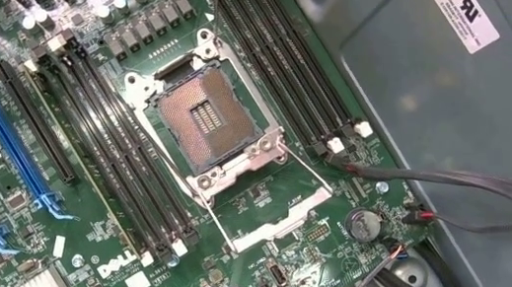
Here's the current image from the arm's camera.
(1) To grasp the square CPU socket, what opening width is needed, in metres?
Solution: 0.047 meters
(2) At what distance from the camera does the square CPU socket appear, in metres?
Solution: 0.254 meters
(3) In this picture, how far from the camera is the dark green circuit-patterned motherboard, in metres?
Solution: 0.253 meters
